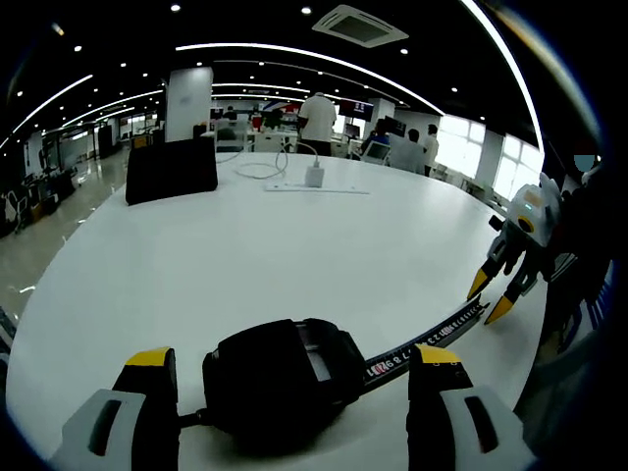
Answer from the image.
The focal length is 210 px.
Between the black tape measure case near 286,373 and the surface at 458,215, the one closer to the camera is the black tape measure case near 286,373.
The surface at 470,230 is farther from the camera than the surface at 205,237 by 7.8 in.
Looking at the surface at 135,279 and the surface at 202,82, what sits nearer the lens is the surface at 135,279.
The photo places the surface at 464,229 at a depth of 18.3 in.
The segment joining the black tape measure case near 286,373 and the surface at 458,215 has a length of 29.3 in.
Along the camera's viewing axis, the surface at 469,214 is 24.1 in out.
